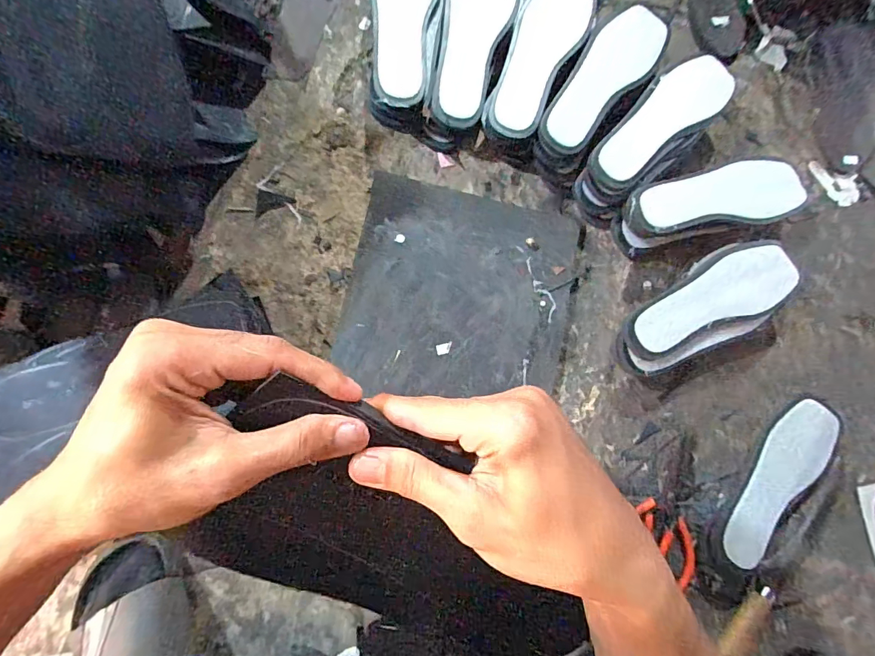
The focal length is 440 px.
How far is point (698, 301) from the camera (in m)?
0.554
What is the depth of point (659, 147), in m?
0.581
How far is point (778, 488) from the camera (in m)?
0.556
